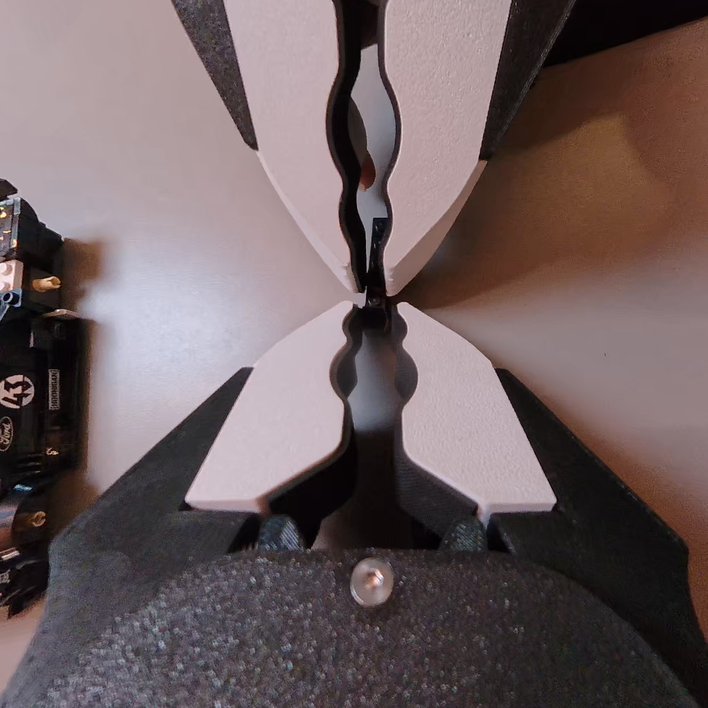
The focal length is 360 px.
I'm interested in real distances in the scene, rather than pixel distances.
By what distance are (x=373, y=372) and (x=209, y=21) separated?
113 millimetres

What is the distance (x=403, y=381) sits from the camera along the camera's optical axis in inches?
4.17

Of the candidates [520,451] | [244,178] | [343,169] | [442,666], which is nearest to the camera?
[442,666]

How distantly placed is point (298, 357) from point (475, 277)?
0.278ft

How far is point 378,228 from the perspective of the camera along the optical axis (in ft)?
0.49

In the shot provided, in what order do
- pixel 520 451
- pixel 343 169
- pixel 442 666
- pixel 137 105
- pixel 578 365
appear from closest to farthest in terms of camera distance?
pixel 442 666, pixel 520 451, pixel 343 169, pixel 578 365, pixel 137 105

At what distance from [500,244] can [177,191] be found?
155mm

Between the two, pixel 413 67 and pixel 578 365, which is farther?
pixel 578 365

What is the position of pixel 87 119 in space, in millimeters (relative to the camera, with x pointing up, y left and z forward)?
(128, 143, 199)

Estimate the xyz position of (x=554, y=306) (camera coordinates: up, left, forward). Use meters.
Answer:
(0.019, -0.079, 0.134)

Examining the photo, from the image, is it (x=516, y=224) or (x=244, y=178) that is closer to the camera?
(x=516, y=224)

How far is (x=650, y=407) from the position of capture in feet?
0.40

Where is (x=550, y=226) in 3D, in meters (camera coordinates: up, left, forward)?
(0.053, -0.082, 0.140)

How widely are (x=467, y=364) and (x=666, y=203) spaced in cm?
12.0

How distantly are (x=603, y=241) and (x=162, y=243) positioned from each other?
0.19 meters

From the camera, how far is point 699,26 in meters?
0.14

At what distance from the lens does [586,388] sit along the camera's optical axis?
127 mm

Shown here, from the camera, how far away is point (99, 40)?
0.21m

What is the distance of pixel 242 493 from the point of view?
2.65 inches

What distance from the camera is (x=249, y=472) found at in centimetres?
7.0

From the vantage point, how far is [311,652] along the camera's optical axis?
0.04 m

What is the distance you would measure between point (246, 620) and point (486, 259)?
138mm
